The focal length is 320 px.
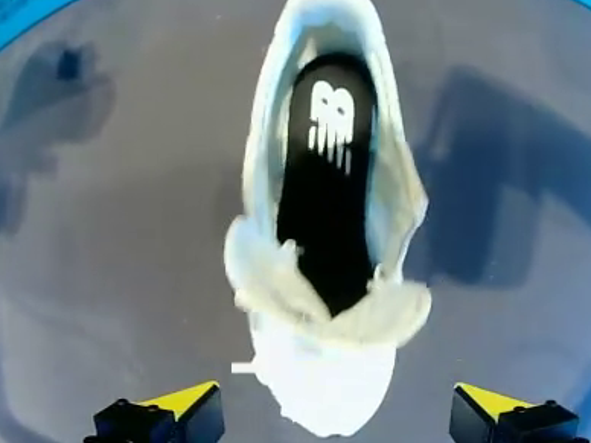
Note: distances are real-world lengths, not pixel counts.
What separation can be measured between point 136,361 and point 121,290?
0.229 ft

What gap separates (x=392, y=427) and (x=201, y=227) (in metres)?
0.248

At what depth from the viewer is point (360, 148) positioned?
0.634 feet

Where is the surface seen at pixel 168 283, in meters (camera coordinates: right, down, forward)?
(-0.108, 0.048, 0.250)

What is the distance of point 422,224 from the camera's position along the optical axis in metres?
0.237

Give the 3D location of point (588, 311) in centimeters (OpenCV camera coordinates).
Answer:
(31.6, 8.4, 22.8)

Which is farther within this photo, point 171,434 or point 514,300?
point 514,300

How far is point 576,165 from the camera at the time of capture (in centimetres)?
22.4

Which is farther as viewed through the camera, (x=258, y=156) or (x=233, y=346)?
(x=233, y=346)

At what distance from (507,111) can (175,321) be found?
34.3cm

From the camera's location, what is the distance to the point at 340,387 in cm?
17.5

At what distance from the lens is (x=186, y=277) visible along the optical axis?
0.249 m

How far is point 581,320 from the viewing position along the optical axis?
9.03 inches

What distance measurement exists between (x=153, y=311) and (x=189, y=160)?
5.12 inches

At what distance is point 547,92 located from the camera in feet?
0.733

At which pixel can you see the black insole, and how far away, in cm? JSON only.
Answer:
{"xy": [326, 174], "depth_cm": 20.3}

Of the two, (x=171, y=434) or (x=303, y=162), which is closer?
(x=171, y=434)

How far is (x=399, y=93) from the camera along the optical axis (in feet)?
0.765
